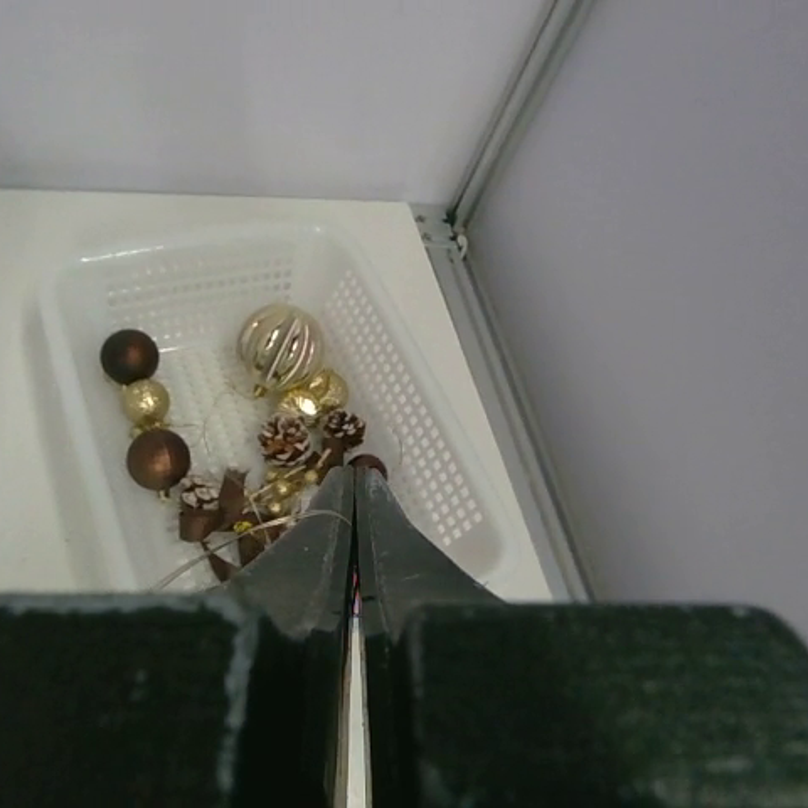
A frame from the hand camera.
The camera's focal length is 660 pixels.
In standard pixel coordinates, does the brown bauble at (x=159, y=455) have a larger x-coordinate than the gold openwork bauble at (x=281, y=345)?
No

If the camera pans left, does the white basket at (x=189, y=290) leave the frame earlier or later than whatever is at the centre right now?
Later

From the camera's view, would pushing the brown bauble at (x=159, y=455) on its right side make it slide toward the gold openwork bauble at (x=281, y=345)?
No

